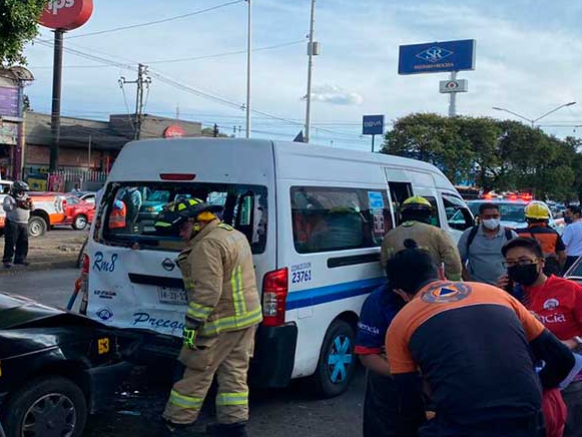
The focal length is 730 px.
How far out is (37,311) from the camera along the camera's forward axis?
4822mm

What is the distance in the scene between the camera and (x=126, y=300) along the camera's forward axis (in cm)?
585

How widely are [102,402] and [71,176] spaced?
118 feet

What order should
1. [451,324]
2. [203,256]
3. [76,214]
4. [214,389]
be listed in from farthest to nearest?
[76,214]
[214,389]
[203,256]
[451,324]

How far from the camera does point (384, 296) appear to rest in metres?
3.45

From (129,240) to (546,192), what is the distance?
1700 inches

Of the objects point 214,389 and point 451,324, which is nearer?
point 451,324

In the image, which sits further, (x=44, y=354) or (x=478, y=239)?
(x=478, y=239)

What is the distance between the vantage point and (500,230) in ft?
23.7

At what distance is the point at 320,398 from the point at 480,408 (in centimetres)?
387

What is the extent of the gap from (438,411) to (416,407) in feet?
1.22

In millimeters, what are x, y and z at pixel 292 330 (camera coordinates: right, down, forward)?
(6, 837, 5467)

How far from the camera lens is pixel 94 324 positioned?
4.95m

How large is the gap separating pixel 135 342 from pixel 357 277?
6.87ft

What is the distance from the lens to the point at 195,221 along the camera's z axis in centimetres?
502

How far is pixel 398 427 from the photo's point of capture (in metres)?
3.09

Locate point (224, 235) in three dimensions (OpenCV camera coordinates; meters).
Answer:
(-0.45, 0.11, 4.99)

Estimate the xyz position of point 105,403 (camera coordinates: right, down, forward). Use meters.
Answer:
(-1.24, 1.24, 4.81)

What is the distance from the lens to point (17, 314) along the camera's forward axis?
15.4ft

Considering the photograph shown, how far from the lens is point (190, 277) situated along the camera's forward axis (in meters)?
4.98

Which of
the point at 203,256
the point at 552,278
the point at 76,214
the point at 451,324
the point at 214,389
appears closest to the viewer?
the point at 451,324

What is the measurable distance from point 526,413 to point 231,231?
2.94 m

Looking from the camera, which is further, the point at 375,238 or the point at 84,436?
the point at 375,238
